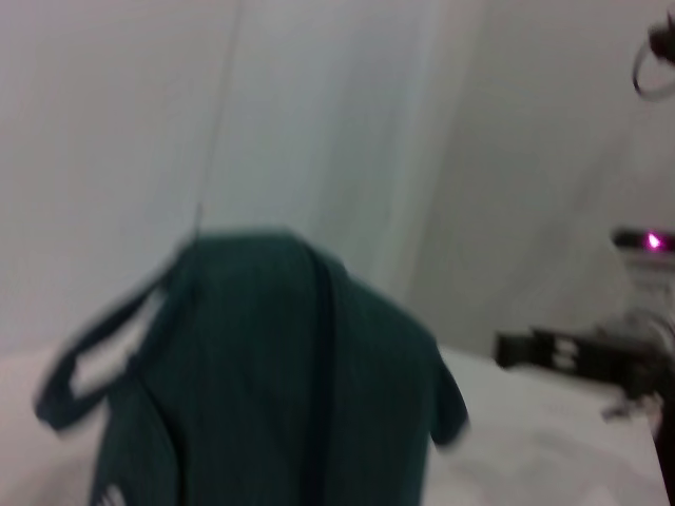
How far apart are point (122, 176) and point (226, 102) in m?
0.176

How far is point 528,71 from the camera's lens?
1.531m

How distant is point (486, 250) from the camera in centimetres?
158.6

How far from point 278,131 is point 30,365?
0.442 m

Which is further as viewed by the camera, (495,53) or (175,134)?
(495,53)

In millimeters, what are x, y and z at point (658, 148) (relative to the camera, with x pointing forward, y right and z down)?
(1490, 751, -248)

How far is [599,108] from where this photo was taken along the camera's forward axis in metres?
1.503

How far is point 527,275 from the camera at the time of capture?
1.550 m

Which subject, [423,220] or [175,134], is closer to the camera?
[175,134]

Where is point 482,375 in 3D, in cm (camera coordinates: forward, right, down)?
(86.3, 20.2, 16.1)

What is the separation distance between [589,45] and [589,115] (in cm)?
15.8

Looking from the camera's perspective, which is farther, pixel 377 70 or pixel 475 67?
pixel 475 67

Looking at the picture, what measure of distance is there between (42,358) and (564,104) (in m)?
1.302

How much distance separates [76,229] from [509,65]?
1.229 meters

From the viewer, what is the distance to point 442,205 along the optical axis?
1605 millimetres

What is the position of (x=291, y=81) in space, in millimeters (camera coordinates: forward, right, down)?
(868, -53, -235)

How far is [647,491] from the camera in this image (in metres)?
0.619

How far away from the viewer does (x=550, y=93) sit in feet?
4.996

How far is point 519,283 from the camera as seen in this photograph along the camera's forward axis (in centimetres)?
155.5

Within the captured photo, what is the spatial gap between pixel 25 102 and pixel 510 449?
1.779ft

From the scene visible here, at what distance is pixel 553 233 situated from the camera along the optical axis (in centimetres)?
153.5

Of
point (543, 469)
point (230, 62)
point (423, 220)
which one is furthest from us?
point (423, 220)

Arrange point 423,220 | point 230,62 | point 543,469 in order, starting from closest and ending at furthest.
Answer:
1. point 543,469
2. point 230,62
3. point 423,220
